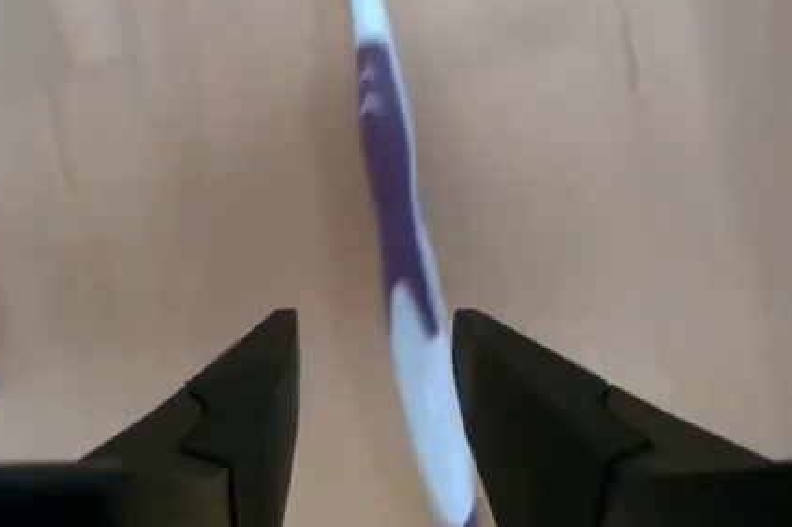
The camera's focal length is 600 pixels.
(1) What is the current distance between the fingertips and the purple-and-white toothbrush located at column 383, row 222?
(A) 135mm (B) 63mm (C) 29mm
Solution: C
